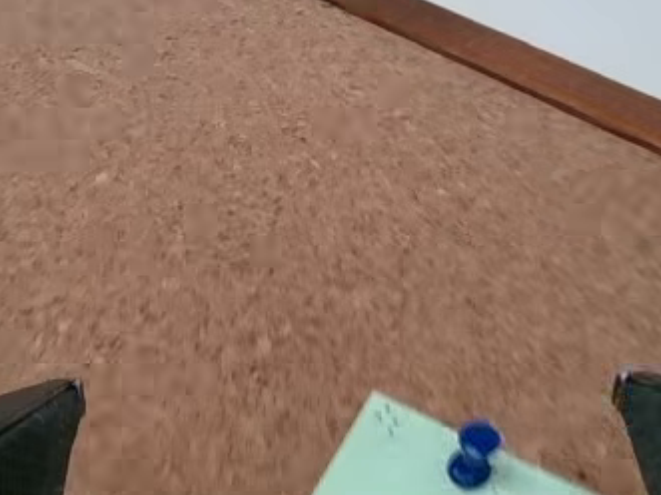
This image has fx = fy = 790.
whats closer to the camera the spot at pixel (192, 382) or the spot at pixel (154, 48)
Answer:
spot at pixel (192, 382)
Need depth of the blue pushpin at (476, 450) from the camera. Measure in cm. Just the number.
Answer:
12.9
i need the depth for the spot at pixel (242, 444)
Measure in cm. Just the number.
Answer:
13.8
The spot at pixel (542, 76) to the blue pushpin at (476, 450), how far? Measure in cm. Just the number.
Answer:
12.4
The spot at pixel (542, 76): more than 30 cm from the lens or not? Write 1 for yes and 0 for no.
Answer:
0
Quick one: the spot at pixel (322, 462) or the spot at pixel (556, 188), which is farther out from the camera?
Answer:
spot at pixel (556, 188)
